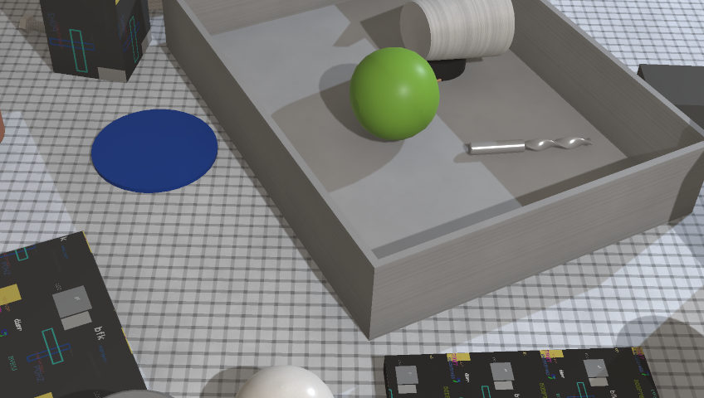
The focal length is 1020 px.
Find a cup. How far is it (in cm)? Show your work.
Location: (457, 28)
Edge pixels: (400, 30), (514, 30)
Size in the image = 514 - 400 = 114 px
True size ≈ 10.1 cm
Distance from the camera = focal length * true size / size in the image = 1020 * 10.1 / 114 = 90.4 cm
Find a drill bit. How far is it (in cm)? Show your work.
Location: (524, 145)
Edge pixels: (468, 148), (591, 141)
Size in the image = sqrt((591 - 468)^2 + (148 - 141)^2) = 123 px
True size ≈ 10.8 cm
Distance from the camera = focal length * true size / size in the image = 1020 * 10.8 / 123 = 89.6 cm
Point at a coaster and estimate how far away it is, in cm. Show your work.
Location: (154, 151)
Edge pixels: (91, 151), (217, 151)
Size in the image = 217 - 91 = 126 px
True size ≈ 10.4 cm
Distance from the camera = focal length * true size / size in the image = 1020 * 10.4 / 126 = 84.2 cm
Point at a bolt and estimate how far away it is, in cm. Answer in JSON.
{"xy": [31, 24], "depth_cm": 96.8}
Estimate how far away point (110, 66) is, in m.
0.91
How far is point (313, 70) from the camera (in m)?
0.94
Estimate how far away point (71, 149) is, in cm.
85.3
